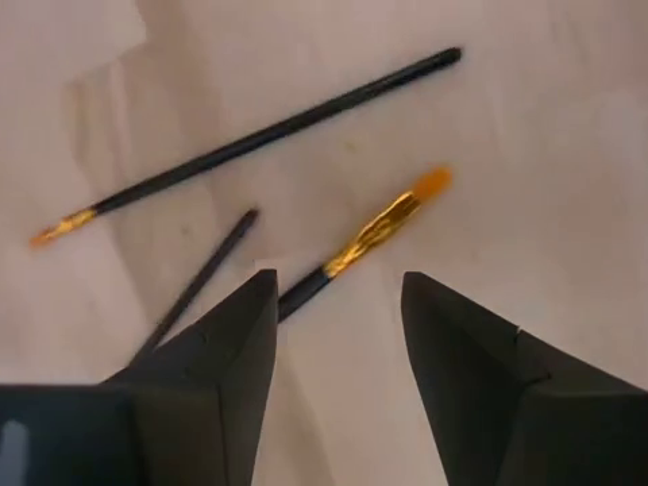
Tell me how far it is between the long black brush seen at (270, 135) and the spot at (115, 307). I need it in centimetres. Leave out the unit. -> 9.6
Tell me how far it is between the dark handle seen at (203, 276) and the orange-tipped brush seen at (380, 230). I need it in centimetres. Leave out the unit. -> 6.6
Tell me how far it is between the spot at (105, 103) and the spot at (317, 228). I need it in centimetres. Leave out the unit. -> 8.5
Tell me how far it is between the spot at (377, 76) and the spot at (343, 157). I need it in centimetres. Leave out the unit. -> 2.4
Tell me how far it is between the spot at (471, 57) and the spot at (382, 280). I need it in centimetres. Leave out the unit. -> 6.8
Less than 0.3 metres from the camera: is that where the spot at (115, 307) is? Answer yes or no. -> Yes
